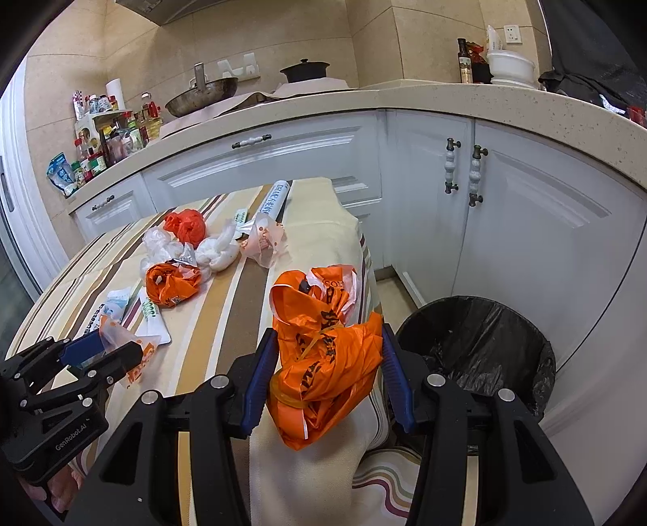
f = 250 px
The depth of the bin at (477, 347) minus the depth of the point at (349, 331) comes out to 27.8 centimeters.
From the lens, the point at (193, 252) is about 23.6 centimeters away.
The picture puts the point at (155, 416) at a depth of 5.3 centimeters.
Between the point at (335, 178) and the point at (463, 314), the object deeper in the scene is the point at (335, 178).
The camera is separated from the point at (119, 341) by 12.9 centimeters.
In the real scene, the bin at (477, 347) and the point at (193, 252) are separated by 46.1 centimeters, point to point.
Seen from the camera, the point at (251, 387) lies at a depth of 7.5 centimeters.
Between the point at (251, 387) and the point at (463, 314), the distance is 42.2 centimeters.
